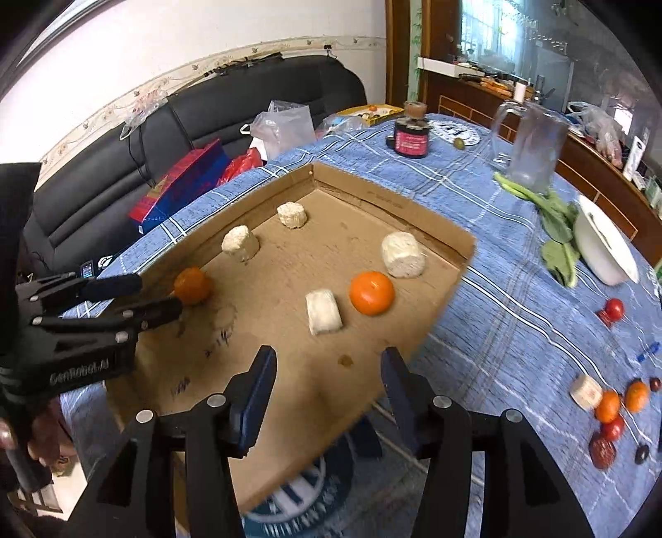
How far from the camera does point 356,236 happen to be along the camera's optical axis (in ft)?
0.802

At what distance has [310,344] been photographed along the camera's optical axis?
0.599 ft

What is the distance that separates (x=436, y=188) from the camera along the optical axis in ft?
0.959

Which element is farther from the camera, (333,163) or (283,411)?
(333,163)

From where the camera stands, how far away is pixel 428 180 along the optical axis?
0.304m

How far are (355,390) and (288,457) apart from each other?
65 millimetres

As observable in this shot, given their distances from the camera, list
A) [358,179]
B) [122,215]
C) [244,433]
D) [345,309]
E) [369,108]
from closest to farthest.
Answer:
[244,433] → [345,309] → [358,179] → [122,215] → [369,108]

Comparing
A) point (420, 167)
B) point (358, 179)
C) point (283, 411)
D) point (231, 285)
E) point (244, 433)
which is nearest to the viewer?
point (244, 433)

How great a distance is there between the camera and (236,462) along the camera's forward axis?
0.435 ft

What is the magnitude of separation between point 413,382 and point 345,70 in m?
1.364

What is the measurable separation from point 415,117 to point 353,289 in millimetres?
292

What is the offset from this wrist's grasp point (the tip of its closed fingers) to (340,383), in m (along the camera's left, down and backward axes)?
(-0.008, 0.031, -0.037)

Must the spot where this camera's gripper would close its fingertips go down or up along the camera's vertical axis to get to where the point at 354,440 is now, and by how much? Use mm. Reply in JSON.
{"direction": "down", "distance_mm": 65}

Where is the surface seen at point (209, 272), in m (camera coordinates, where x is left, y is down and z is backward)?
(0.116, -0.012, -0.231)

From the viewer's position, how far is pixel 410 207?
0.220 meters

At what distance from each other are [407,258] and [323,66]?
3.923ft

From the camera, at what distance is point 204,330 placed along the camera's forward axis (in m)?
0.193

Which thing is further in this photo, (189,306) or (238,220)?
(238,220)

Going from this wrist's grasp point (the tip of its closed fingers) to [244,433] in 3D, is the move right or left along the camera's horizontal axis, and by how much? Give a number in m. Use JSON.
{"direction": "left", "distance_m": 0.027}

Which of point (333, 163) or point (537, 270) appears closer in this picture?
point (537, 270)

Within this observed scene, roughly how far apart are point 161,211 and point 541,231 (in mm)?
797

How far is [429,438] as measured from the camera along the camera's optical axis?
6.3cm

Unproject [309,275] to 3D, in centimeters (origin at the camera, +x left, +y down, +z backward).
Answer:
(1.5, -0.8, -21.9)

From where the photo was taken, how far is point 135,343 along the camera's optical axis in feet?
0.336

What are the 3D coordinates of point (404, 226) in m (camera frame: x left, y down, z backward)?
(-0.077, -0.059, -0.240)

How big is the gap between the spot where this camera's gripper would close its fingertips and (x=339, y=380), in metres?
0.048

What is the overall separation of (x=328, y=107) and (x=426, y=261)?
3.626ft
